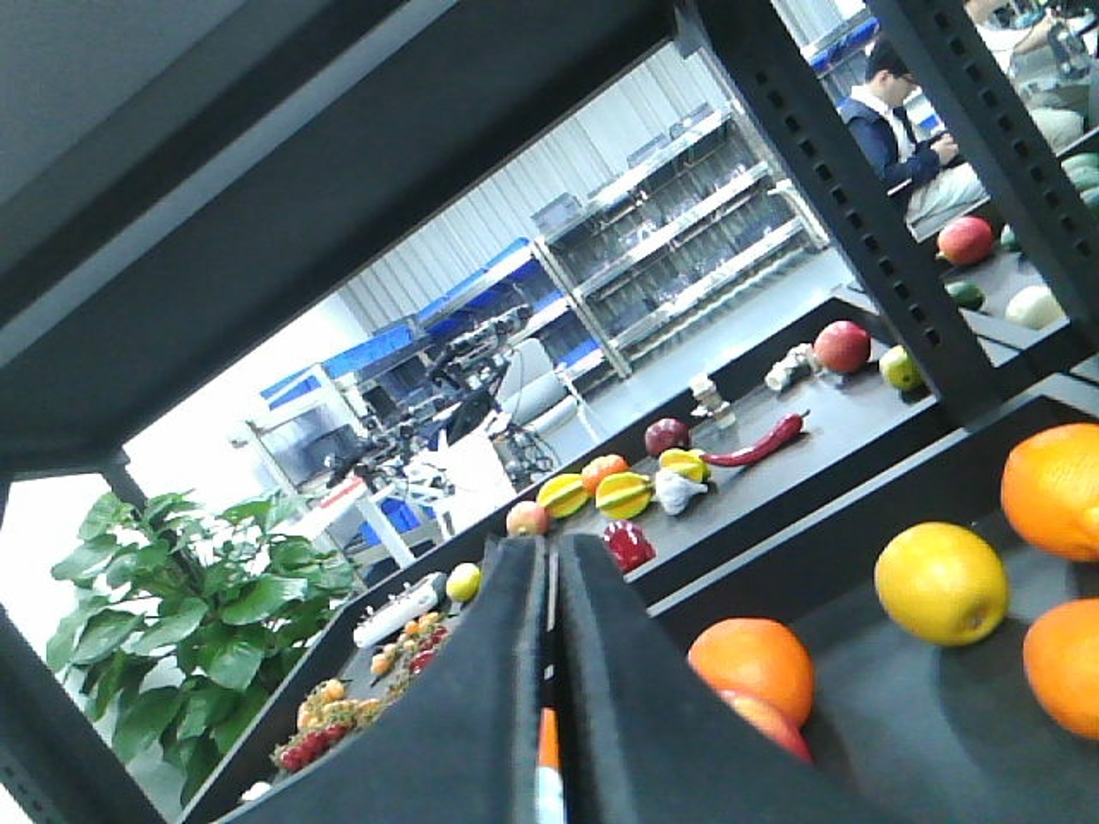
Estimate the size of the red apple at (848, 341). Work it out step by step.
Physical size ≈ 7.7 cm
Endpoints: (825, 365), (862, 328)
Size in the image = √((862 − 825)² + (365 − 328)²) = 52 px
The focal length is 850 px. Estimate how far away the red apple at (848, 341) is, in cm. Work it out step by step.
Distance from the camera = focal length × physical size ÷ size in the image = 850 × 7.7 ÷ 52 = 125.9 cm
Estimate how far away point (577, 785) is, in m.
0.09
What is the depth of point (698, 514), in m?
1.17
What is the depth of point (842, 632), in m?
0.72
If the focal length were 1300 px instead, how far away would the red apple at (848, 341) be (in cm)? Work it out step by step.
Distance from the camera = focal length × physical size ÷ size in the image = 1300 × 7.7 ÷ 52 = 192.5 cm
